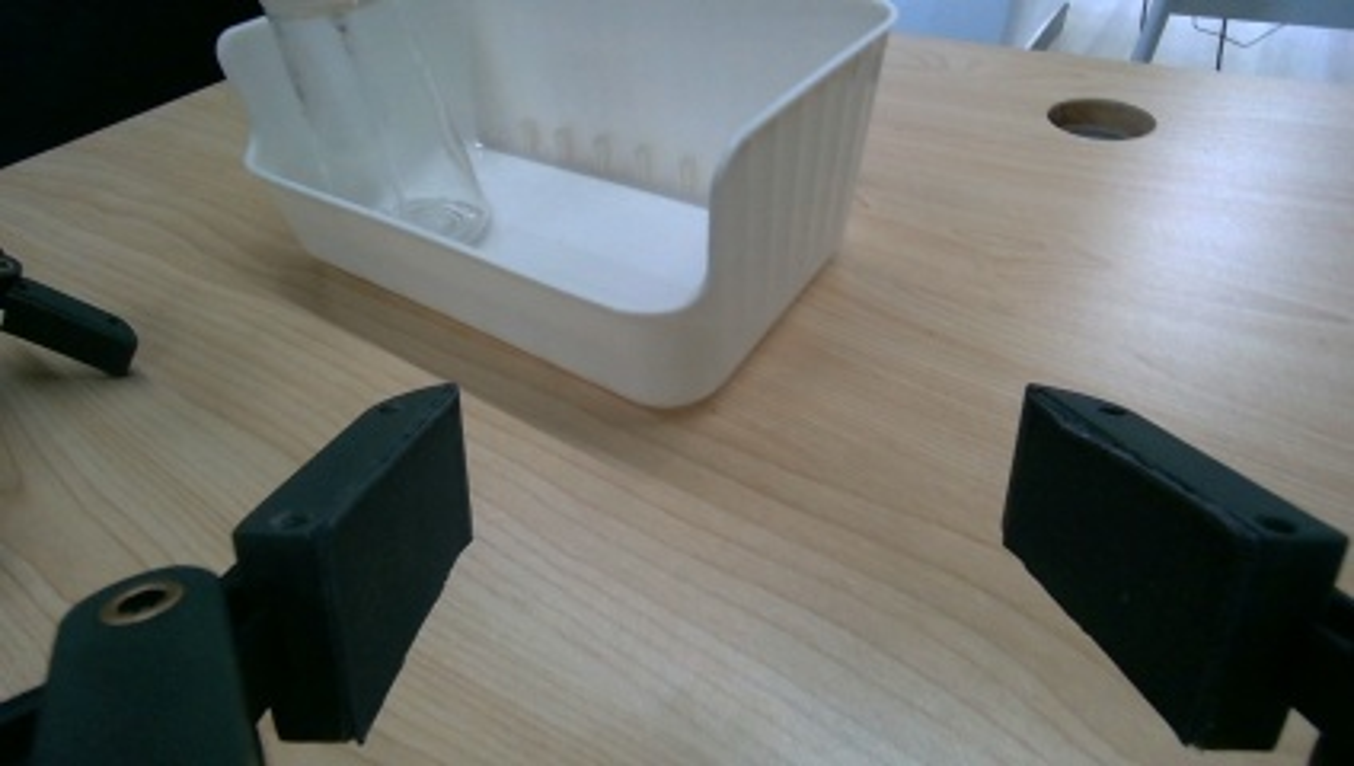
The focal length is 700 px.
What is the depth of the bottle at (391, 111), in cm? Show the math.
Actual span ~ 5.1 cm
Edge pixels: (314, 142), (439, 93)
Span in the image = sqrt((439 - 314)**2 + (142 - 93)**2) = 134 px
Depth = focal length * actual span / span in the image = 700 * 5.1 / 134 = 26.6 cm
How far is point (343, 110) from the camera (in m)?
0.255
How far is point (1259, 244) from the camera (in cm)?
27.0
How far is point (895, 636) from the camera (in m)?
0.171
